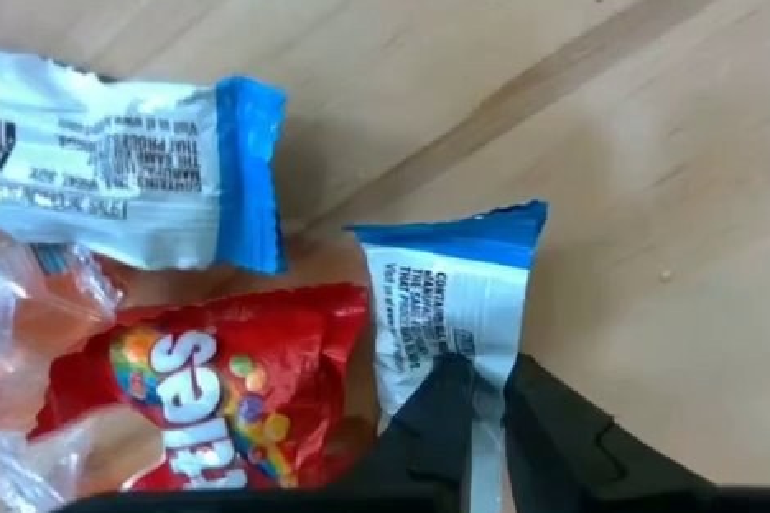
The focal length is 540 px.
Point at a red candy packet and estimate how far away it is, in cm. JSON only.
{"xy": [226, 367], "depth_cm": 9.1}
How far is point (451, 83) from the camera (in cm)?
8.8
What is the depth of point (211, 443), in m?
0.091
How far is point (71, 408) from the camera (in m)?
0.094
